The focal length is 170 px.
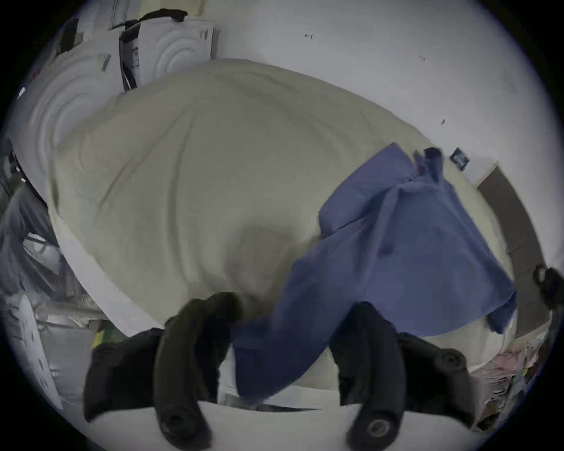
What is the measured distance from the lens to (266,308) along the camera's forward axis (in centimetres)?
10.8

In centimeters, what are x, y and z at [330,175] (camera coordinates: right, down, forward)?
(5.8, -6.1, 18.9)

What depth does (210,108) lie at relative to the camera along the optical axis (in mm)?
225

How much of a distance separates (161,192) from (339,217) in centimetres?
17.7

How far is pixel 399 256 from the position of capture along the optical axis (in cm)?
15.5

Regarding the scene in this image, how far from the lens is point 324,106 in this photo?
1.065 feet

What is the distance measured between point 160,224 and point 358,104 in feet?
2.22

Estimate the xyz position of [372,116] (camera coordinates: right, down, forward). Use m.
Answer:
(0.292, -0.356, 0.413)

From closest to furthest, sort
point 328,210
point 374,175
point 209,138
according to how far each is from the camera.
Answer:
1. point 328,210
2. point 209,138
3. point 374,175

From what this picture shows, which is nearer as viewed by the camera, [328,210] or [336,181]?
[328,210]

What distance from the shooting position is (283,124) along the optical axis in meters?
0.23

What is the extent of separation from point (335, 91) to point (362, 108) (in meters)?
0.17

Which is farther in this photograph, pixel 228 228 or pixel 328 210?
pixel 328 210

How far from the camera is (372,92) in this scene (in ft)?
2.23

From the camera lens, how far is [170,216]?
124mm

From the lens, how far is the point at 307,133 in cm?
23.0

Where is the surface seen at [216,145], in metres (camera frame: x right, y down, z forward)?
(-0.079, -0.098, 0.177)

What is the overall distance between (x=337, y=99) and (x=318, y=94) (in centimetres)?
8.3

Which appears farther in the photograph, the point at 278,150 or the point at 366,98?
the point at 366,98

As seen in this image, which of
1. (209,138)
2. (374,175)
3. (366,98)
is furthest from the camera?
(366,98)

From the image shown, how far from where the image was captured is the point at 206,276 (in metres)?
0.11

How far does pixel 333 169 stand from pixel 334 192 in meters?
0.04
